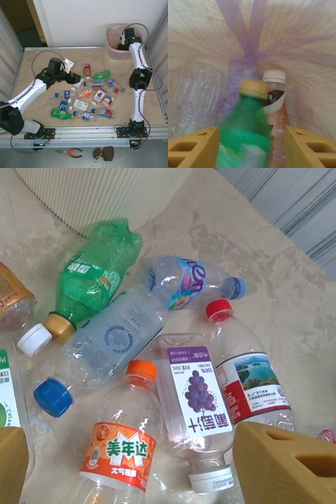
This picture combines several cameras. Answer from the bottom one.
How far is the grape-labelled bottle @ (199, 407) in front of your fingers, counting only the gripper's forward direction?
approximately 16.9 centimetres

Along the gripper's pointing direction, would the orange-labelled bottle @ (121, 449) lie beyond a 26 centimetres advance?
nope

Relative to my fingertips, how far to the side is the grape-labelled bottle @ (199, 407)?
right: 7.2 centimetres

